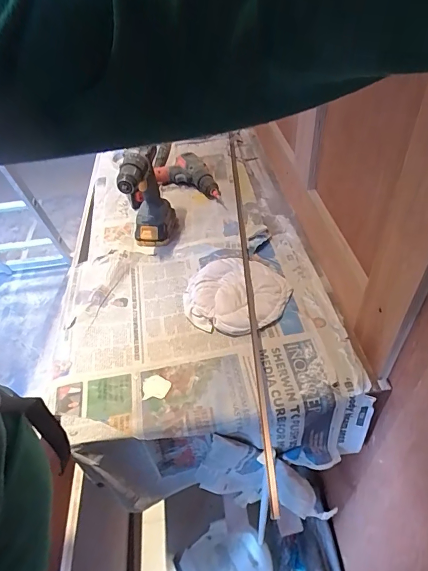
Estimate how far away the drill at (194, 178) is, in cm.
103.4
